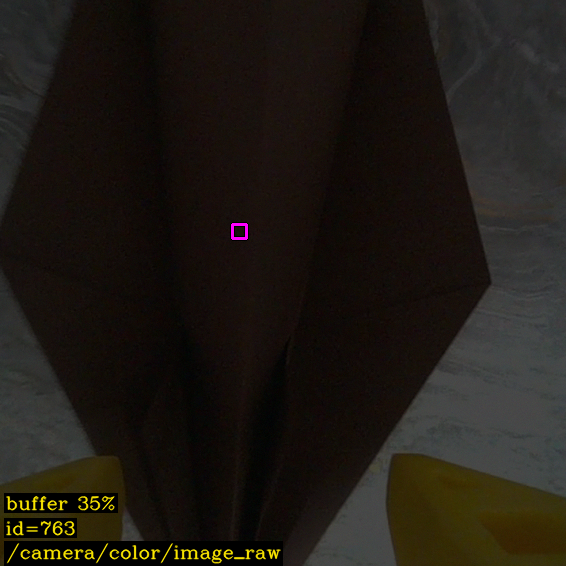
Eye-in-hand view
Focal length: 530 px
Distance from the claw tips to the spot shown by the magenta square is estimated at 4.8 centimetres.
